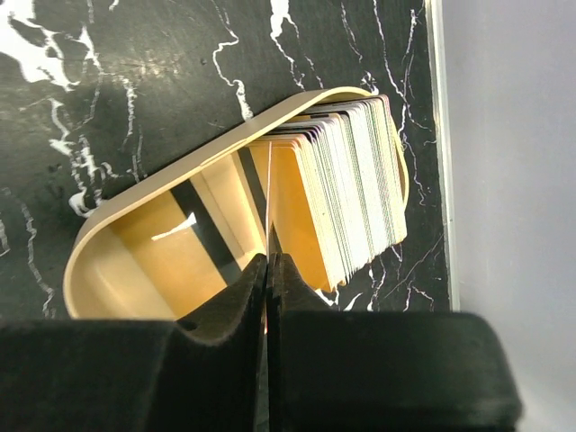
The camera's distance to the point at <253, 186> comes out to 202 mm.
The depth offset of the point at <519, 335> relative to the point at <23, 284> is 175 mm.
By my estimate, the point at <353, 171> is 178 mm from the camera.
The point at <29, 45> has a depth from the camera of 154 mm.
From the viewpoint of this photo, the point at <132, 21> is 168 mm away.
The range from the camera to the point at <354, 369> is 30 mm.
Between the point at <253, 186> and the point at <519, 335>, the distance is 324 mm.
